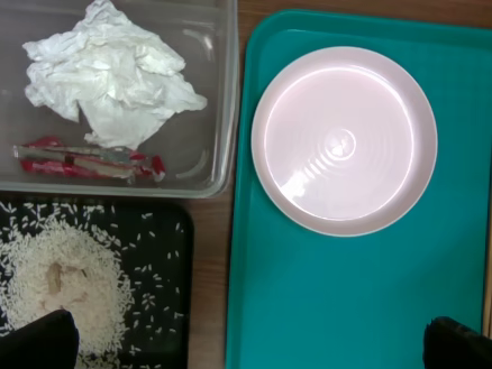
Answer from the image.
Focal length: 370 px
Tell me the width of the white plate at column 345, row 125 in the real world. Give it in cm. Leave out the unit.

18.7

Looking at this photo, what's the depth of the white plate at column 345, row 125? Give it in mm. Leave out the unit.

377

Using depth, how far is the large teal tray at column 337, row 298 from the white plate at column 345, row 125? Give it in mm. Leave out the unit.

181

